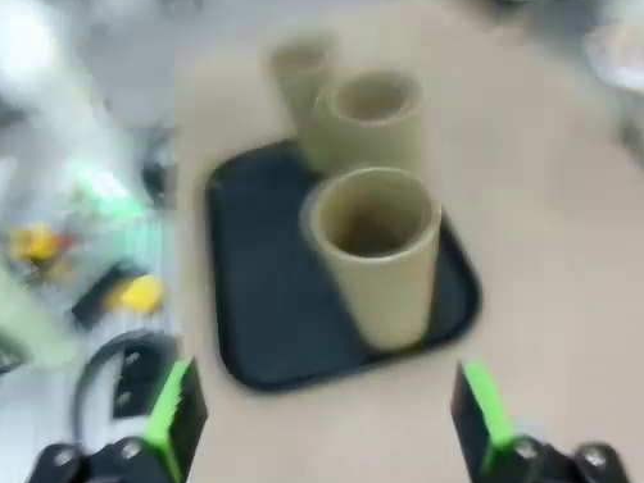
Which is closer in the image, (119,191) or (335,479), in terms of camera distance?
(335,479)

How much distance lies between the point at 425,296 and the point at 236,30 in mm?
3038

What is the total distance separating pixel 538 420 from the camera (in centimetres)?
34.9

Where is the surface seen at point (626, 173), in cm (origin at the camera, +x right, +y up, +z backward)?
(37.7, 8.5, -48.6)

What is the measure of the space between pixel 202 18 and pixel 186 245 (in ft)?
10.69

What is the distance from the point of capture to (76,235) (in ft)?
2.60

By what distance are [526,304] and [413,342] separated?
4.67 inches

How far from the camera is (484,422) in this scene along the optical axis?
0.10m

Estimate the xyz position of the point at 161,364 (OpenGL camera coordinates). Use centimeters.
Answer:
(-22.5, -17.2, -60.8)

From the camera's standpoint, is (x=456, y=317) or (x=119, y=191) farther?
(x=119, y=191)

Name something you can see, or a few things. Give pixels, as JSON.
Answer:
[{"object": "cups", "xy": [376, 250]}]

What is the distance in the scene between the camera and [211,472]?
37.6 cm

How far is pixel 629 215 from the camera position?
0.45 m

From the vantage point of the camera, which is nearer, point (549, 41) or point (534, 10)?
point (549, 41)

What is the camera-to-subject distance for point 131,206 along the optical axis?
2.697 feet

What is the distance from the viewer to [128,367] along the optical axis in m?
0.61

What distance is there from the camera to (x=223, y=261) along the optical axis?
522mm

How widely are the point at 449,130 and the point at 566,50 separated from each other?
2047 mm
